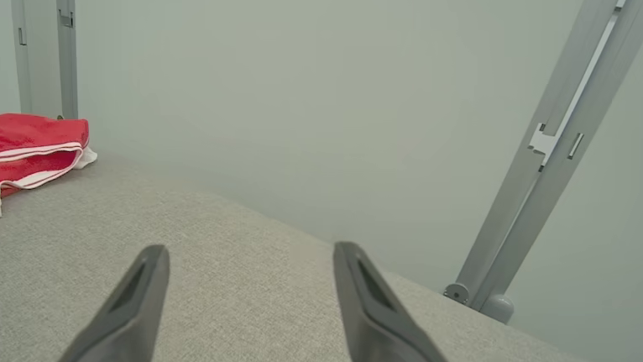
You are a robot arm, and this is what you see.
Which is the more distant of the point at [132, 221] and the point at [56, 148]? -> the point at [56, 148]
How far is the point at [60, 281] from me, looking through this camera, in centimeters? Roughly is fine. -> about 27 centimetres
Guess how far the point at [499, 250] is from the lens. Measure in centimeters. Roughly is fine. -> about 68 centimetres
